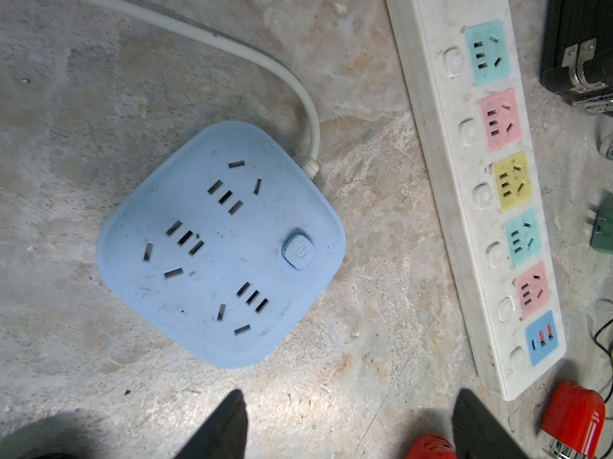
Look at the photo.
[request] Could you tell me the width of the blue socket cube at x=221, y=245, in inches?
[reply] 3.8 inches
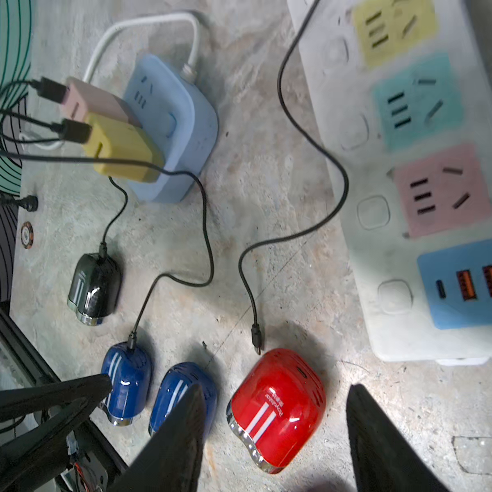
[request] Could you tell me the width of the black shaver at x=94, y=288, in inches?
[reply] 2.0 inches
